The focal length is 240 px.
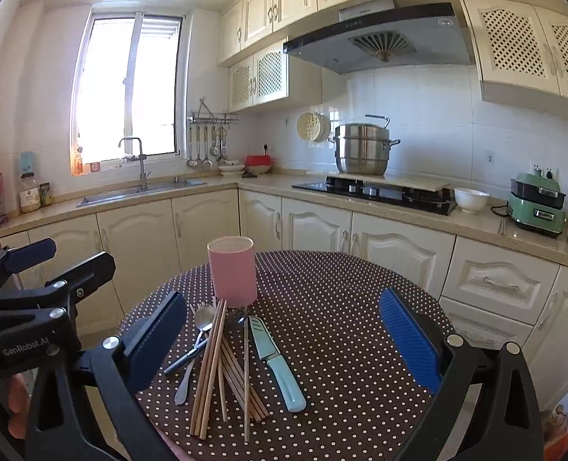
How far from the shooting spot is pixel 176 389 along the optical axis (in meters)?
0.23

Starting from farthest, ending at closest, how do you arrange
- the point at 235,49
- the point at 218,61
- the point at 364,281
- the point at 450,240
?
the point at 218,61
the point at 235,49
the point at 450,240
the point at 364,281

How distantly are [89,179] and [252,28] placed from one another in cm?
158.7

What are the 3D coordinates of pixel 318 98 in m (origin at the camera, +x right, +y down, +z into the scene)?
(0.243, -0.929, 1.504)

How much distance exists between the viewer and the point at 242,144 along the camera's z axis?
6.756ft

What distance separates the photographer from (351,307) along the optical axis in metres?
0.41

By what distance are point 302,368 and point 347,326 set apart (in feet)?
0.38

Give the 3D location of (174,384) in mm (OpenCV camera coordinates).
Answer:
(-139, 197, 236)

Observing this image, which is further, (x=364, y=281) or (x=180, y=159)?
(x=180, y=159)

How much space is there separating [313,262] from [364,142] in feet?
2.37

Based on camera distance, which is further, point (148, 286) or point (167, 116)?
point (167, 116)

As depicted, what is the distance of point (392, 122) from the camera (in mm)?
1211

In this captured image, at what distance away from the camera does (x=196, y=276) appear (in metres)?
0.52

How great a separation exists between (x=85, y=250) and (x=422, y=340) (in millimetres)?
1358

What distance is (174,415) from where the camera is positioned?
19.1 cm

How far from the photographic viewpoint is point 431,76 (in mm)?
931

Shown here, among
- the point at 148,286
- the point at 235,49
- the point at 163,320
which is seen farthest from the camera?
the point at 235,49

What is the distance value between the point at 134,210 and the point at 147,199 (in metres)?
0.09

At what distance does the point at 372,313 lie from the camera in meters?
0.39

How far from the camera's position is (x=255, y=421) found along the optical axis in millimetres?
199

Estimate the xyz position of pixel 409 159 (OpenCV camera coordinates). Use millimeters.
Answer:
(714, -401, 1193)

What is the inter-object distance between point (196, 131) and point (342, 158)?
4.161ft
